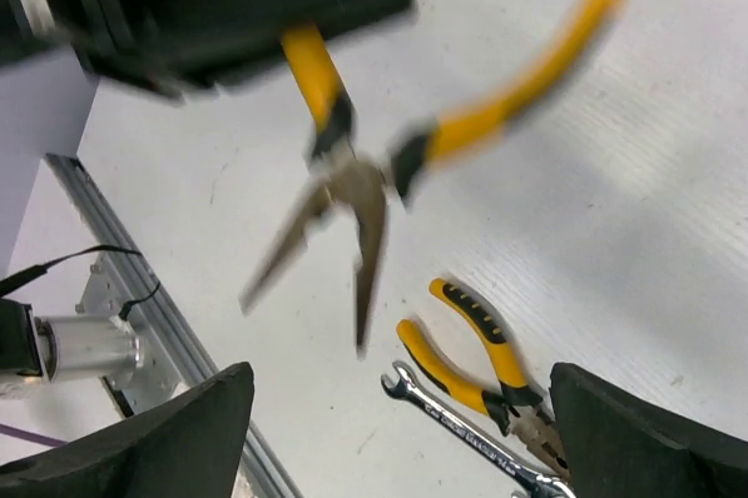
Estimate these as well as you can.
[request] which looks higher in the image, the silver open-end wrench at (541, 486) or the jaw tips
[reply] The jaw tips.
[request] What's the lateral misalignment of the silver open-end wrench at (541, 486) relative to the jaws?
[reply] 8.0 cm right.
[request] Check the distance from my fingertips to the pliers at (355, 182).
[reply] Approximately 6.4 cm.
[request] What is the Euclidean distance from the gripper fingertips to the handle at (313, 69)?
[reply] Approximately 10.1 cm.
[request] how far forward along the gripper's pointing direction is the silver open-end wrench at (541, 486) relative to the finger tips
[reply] Approximately 2.5 cm.
